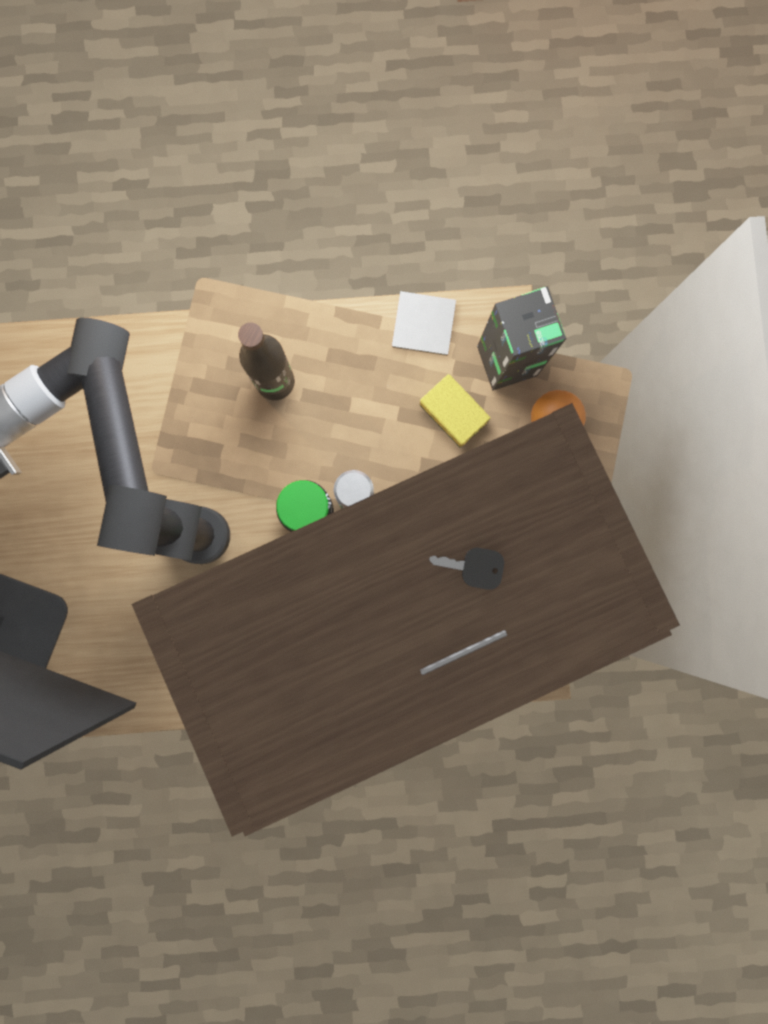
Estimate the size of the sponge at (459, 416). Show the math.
Physical span: about 9.0 cm
Edge pixels: (433, 388), (475, 433)
Span in pixels = sqrt((475 - 433)^2 + (433 - 388)^2) = 62 px
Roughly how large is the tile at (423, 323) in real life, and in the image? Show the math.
Physical span: about 8.6 cm
Edge pixels: (419, 351), (428, 296)
Span in pixels = sqrt((428 - 419)^2 + (351 - 296)^2) = 56 px
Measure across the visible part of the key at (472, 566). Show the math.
Physical span: about 4.8 cm
Edge pixels: (430, 558), (502, 572)
Span in pixels = sqrt((502 - 430)^2 + (572 - 558)^2) = 73 px
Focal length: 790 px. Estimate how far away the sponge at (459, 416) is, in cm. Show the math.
Distance from the camera = focal length * physical span / span in pixels = 790 * 9.0 / 62 = 114.7 cm
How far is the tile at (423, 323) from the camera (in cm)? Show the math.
Distance from the camera = focal length * physical span / span in pixels = 790 * 8.6 / 56 = 121.3 cm
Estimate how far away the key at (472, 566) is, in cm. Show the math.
Distance from the camera = focal length * physical span / span in pixels = 790 * 4.8 / 73 = 51.9 cm
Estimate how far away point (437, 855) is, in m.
1.93
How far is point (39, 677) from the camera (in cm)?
100.9
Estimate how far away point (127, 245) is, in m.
2.04
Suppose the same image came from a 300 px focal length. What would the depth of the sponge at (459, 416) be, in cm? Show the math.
Distance from the camera = focal length * physical span / span in pixels = 300 * 9.0 / 62 = 43.5 cm
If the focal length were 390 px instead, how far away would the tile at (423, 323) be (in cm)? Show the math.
Distance from the camera = focal length * physical span / span in pixels = 390 * 8.6 / 56 = 59.9 cm
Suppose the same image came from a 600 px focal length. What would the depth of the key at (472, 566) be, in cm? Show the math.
Distance from the camera = focal length * physical span / span in pixels = 600 * 4.8 / 73 = 39.5 cm
